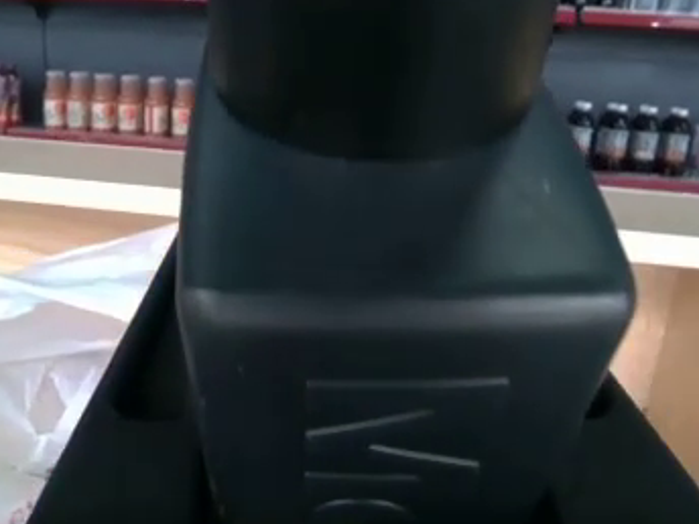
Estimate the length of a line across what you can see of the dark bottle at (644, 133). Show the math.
True size ≈ 16.1 cm
Opposite edges: (641, 170), (648, 104)
Apparent size = √((648 − 641)² + (170 − 104)²) = 66 px
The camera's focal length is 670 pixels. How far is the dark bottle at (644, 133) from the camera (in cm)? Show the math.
Distance = focal length × true size / apparent size = 670 × 16.1 / 66 = 163.4 cm
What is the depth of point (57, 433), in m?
0.43
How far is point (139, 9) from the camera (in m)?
1.75
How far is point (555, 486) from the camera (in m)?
0.07
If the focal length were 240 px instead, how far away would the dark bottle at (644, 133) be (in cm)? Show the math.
Distance = focal length × true size / apparent size = 240 × 16.1 / 66 = 58.5 cm
